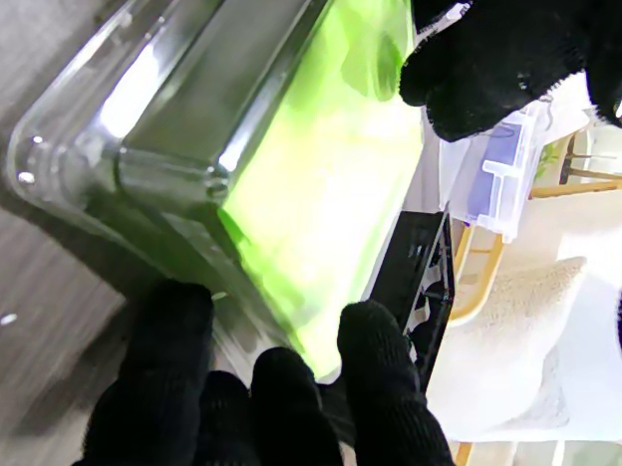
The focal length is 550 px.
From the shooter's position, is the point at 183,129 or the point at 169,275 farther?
the point at 169,275

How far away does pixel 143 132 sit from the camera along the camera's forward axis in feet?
0.34

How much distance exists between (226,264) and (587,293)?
1.821ft

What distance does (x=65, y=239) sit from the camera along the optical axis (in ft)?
0.38

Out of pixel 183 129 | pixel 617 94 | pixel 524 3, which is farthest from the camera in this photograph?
pixel 524 3

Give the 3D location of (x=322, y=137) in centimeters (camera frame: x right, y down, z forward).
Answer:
(0.3, -2.1, 11.9)

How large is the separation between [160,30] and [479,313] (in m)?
0.55

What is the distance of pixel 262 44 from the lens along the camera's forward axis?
0.12 metres

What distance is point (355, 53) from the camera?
0.14 meters

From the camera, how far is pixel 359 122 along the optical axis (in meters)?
0.14

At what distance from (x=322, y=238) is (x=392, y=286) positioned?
0.18 m

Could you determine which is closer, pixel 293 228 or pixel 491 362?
pixel 293 228

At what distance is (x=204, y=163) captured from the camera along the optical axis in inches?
3.96

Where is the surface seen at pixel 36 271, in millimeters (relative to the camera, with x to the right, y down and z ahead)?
(-56, 8, 111)

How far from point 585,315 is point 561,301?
26mm

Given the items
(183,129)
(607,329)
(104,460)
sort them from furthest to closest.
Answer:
(607,329) > (183,129) > (104,460)

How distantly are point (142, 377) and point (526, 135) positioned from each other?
1.194 feet

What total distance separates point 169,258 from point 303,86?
0.05 meters

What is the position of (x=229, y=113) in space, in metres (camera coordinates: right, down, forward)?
(-0.016, -0.024, 0.107)

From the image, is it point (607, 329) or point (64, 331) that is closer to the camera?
point (64, 331)

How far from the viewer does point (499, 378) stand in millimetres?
561

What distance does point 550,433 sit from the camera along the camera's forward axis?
0.52 meters

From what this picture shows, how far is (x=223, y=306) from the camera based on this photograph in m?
0.13
